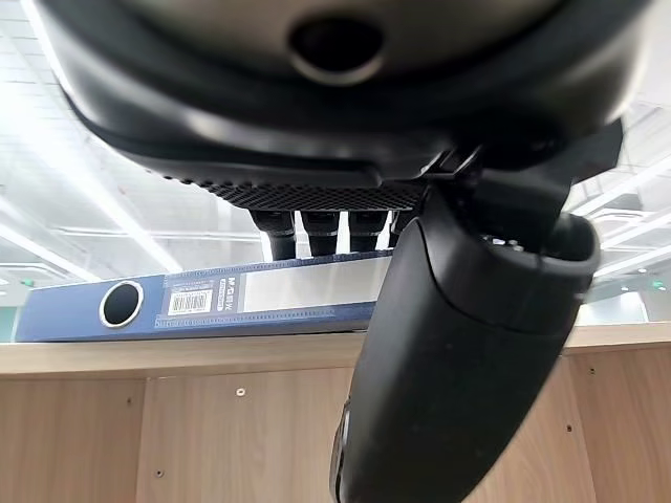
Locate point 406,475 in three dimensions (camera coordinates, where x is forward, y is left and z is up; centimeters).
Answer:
(7.6, -1.3, -5.0)

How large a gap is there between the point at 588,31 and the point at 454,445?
7.6 cm

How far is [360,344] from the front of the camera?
130 mm

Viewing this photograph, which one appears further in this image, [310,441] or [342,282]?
[310,441]

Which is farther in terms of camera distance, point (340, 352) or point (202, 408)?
point (202, 408)

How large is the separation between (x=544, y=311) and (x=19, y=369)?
0.726 feet

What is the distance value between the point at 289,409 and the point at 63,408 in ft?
0.77

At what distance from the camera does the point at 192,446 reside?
0.40 m

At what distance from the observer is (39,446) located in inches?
9.90

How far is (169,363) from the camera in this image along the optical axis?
0.15 meters

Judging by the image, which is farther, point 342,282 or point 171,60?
point 342,282

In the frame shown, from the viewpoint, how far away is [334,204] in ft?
0.30

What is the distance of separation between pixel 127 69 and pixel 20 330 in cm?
19.9

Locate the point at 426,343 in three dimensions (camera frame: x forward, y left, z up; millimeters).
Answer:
(61, -14, -15)

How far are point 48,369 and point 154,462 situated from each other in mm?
327

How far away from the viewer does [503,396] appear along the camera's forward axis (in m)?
0.06

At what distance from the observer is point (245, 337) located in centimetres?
13.9

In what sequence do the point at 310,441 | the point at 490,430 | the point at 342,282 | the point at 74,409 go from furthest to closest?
the point at 310,441
the point at 74,409
the point at 342,282
the point at 490,430

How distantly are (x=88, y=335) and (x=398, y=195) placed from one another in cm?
16.9

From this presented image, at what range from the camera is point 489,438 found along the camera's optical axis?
0.223ft

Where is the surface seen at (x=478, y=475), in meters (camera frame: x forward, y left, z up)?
(0.073, -0.029, -0.048)

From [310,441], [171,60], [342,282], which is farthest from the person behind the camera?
[310,441]

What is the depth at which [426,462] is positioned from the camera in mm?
74
